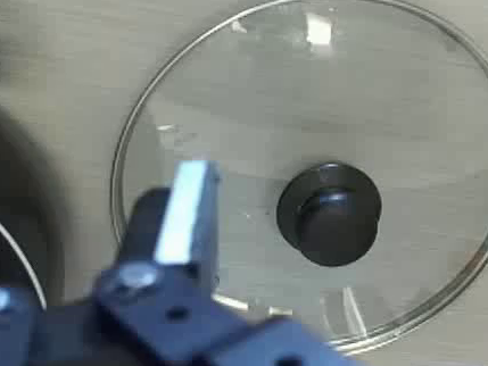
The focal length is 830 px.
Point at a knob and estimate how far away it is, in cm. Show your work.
Location: (331, 206)
Edges: (296, 177), (368, 249)
Size in pixels = √((368 - 296)² + (249 - 177)²) = 102 px
Physical size ≈ 6.0 cm
Depth = focal length × physical size / size in pixels = 830 × 6.0 / 102 = 48.8 cm
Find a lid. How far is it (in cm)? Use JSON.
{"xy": [336, 94], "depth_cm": 48.3}
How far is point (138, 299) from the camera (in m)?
0.112
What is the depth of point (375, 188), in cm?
51.0
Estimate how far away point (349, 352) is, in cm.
55.4
